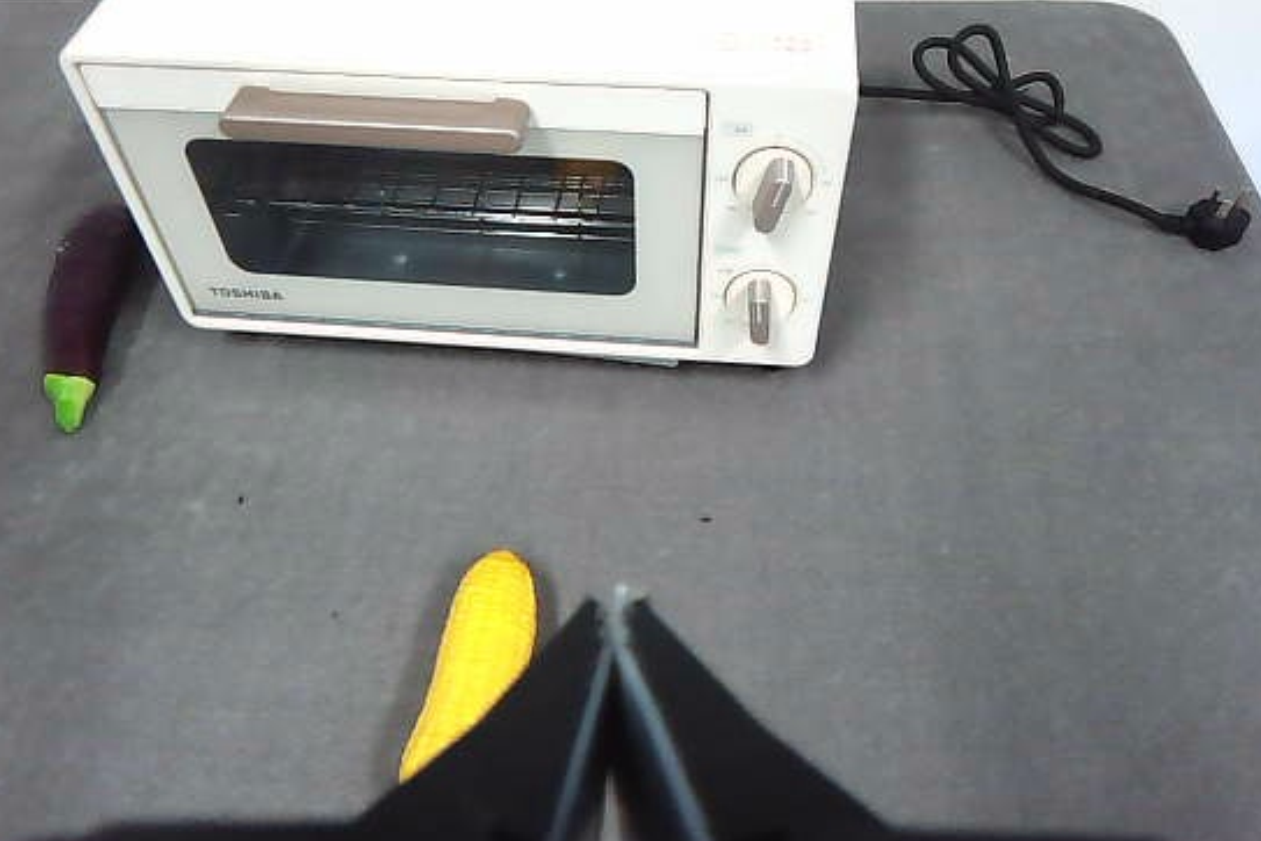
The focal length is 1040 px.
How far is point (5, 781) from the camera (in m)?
0.461
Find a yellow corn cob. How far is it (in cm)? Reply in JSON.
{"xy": [472, 660], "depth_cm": 45.0}
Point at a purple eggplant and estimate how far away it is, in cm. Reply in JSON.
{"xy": [82, 310], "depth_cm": 61.0}
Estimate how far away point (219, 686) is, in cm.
49.0
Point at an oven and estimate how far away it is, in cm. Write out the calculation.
Location: (440, 77)
Edges: (73, 95), (853, 126)
Size in the image = sqrt((853 - 73)^2 + (126 - 95)^2) = 781 px
Real size ≈ 35.8 cm
Distance = focal length * real size / size in the image = 1040 * 35.8 / 781 = 47.7 cm
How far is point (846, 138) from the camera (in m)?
0.466
